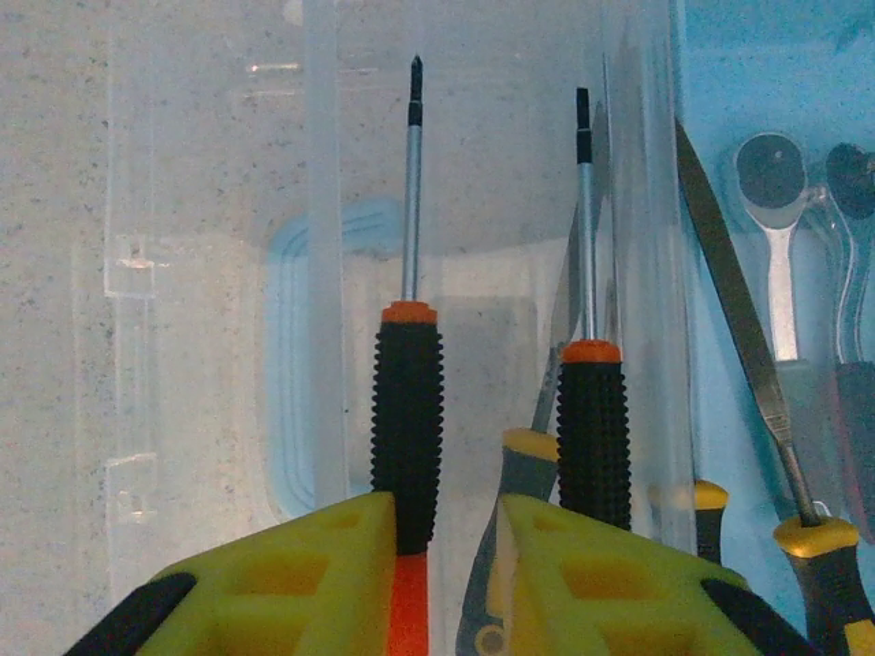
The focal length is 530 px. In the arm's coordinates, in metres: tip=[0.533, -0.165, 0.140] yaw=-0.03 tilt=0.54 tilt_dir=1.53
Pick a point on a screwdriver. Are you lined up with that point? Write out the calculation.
Screwdriver: pixel (408, 379)
Going straight down, the gripper lands at: (444, 522)
Gap right in the picture ≈ -0.007 m
Gap up in the picture ≈ 0.025 m
Picture right, in the arm's axes = (cos(yaw), sin(yaw)) = (cos(-0.03), sin(-0.03)) = (1.000, -0.030)
Picture up, in the arm's axes = (-sin(yaw), cos(yaw)) = (0.030, 1.000)
Move = gap right × picture right + gap up × picture up = -0.007 × (1.000, -0.030) + 0.025 × (0.030, 1.000) = (-0.006, 0.025) m
Target = tip + move = (0.533, -0.165) + (-0.006, 0.025) = (0.527, -0.140) m
Length of the move = √((-0.006)² + 0.025²) = 0.026 m
Lined up (within 0.02 m)? 0.026 ≥ 0.02, so no
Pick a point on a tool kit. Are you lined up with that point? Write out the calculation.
Tool kit: pixel (490, 301)
Going straight down, the gripper lands at: (444, 522)
Gap right in the picture ≈ 0.017 m
Gap up in the picture ≈ 0.054 m
Picture right, in the arm's axes = (cos(yaw), sin(yaw)) = (cos(-0.03), sin(-0.03)) = (1.000, -0.030)
Picture up, in the arm's axes = (-sin(yaw), cos(yaw)) = (0.030, 1.000)
Move = gap right × picture right + gap up × picture up = 0.017 × (1.000, -0.030) + 0.054 × (0.030, 1.000) = (0.019, 0.053) m
Target = tip + move = (0.533, -0.165) + (0.019, 0.053) = (0.552, -0.112) m
Length of the move = √(0.019² + 0.053²) = 0.056 m
Lined up (within 0.02 m)? 0.056 ≥ 0.02, so no
